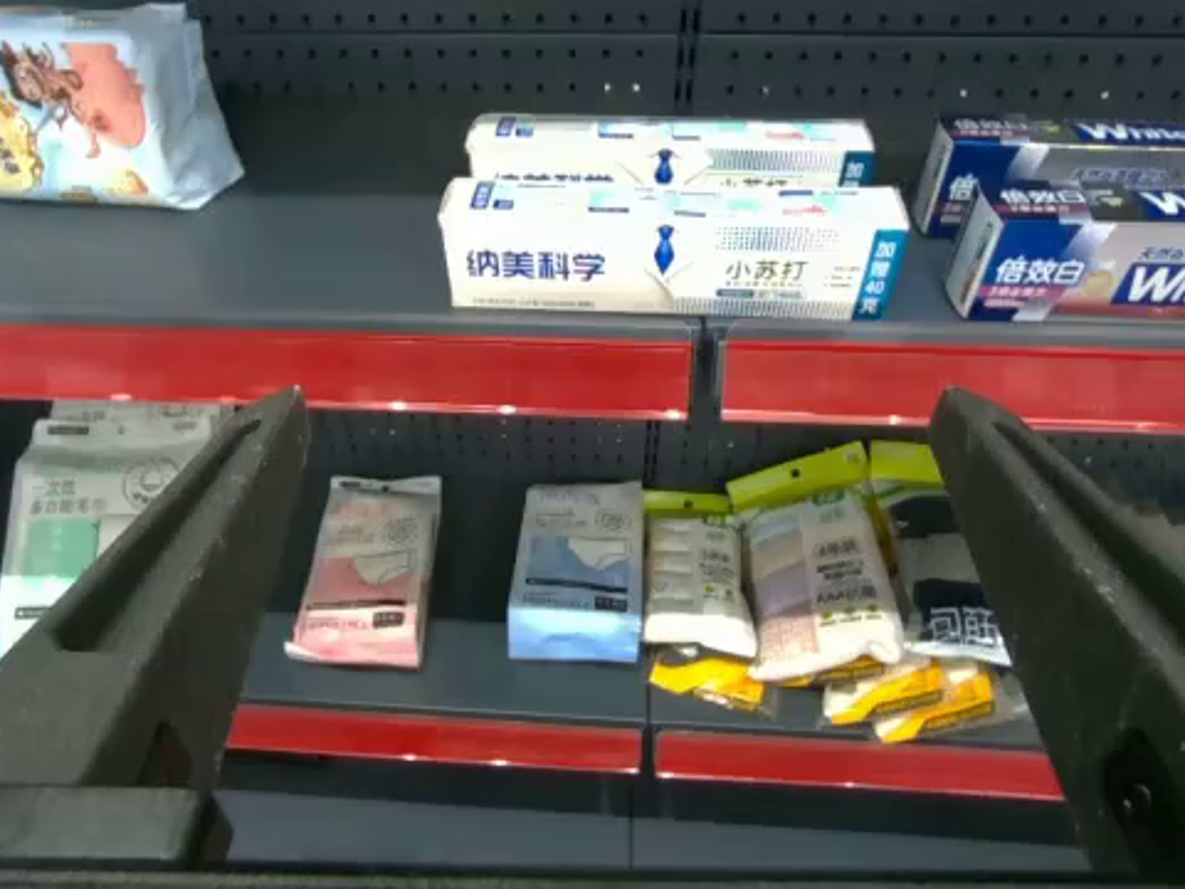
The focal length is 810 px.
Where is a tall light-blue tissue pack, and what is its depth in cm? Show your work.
Location: (573, 613)
Edges: (514, 571), (640, 571)
Apparent size = 640 - 514 = 126 px
Real size ≈ 11.7 cm
Distance from the camera = focal length · real size / apparent size = 810 · 11.7 / 126 = 75.2 cm
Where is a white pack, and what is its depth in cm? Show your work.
Location: (815, 564)
Edges: (753, 594), (888, 573)
Apparent size = √((888 - 753)² + (594 - 573)²) = 137 px
Real size ≈ 11.6 cm
Distance from the camera = focal length · real size / apparent size = 810 · 11.6 / 137 = 68.6 cm
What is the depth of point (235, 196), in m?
0.527
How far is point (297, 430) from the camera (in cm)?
12.3
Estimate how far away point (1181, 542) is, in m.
0.755
